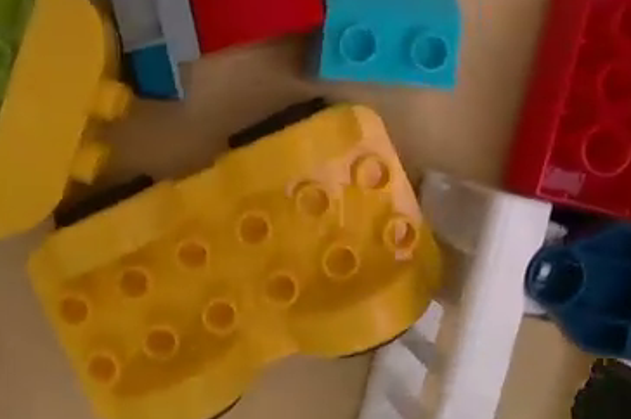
Wrist-cam up/down from the gripper axis toward the teal block at <392, 21>: Up
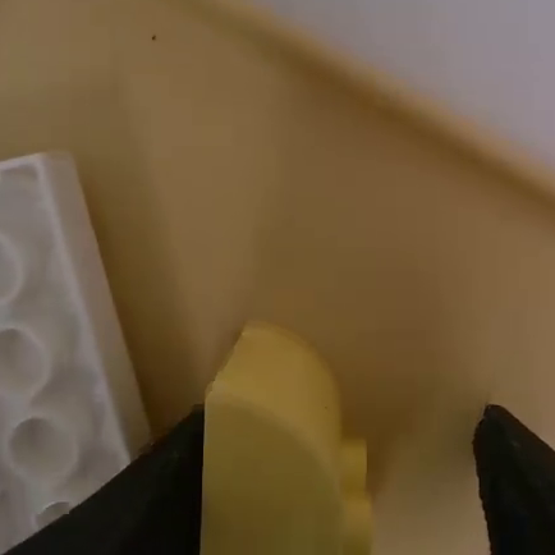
Wrist-cam up/down from the gripper axis toward the white plastic brick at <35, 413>: Up
